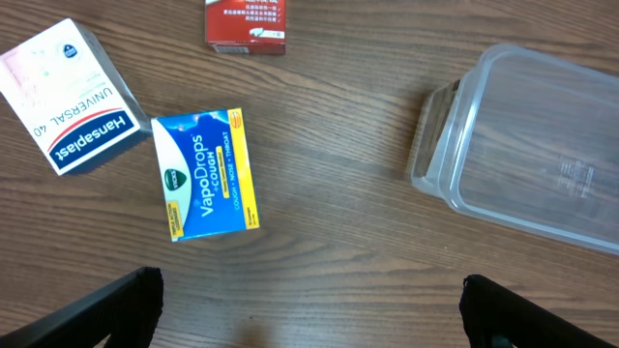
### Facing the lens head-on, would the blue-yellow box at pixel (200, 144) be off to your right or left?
right

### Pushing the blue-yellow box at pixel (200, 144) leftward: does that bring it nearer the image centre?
no

